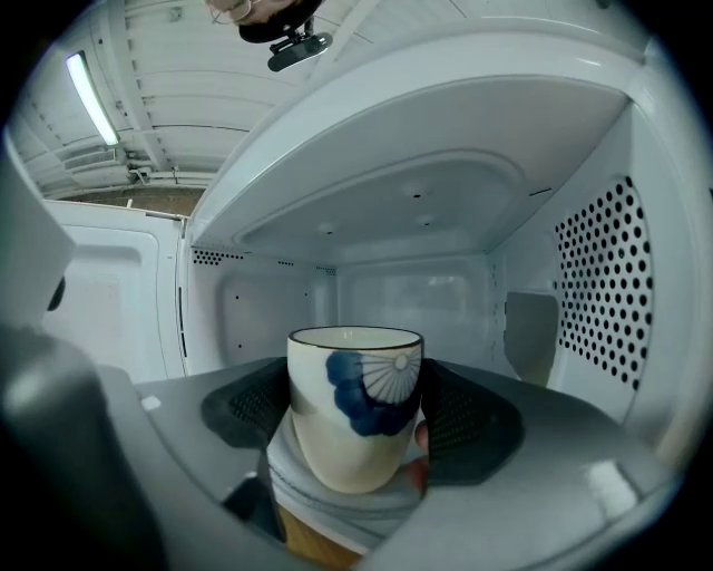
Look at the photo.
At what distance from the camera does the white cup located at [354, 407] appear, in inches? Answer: Around 2.3 inches
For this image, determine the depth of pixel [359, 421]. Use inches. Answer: Around 2.3 inches
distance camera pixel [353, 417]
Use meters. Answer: Around 0.058 meters
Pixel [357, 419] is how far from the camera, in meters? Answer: Around 0.058 meters
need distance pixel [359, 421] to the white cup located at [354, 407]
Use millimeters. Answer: Around 8 millimeters
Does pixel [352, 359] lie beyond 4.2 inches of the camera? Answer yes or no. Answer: No
